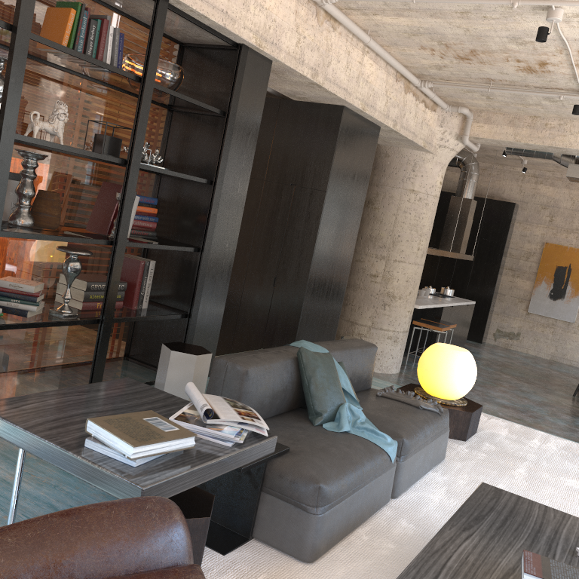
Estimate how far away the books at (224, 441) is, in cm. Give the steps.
Edge pixels: (196, 436), (247, 434)
Actual size ≈ 19.9 cm
Size in pixels = sqrt((247 - 196)^2 + (436 - 434)^2) = 51 px
Focal length ≈ 670 px
Distance = focal length * actual size / size in pixels = 670 * 19.9 / 51 = 261.4 cm
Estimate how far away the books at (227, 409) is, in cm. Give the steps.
Edge pixels: (186, 393), (268, 428)
Actual size ≈ 35.6 cm
Size in pixels = sqrt((268 - 186)^2 + (428 - 393)^2) = 89 px
Distance = focal length * actual size / size in pixels = 670 * 35.6 / 89 = 268.0 cm
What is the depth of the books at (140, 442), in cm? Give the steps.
Edge pixels: (85, 446), (193, 432)
Actual size ≈ 36.3 cm
Size in pixels = sqrt((193 - 85)^2 + (446 - 432)^2) = 109 px
Distance = focal length * actual size / size in pixels = 670 * 36.3 / 109 = 223.1 cm
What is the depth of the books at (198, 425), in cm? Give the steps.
Edge pixels: (178, 410), (237, 439)
Actual size ≈ 25.5 cm
Size in pixels = sqrt((237 - 178)^2 + (439 - 410)^2) = 66 px
Distance = focal length * actual size / size in pixels = 670 * 25.5 / 66 = 258.9 cm
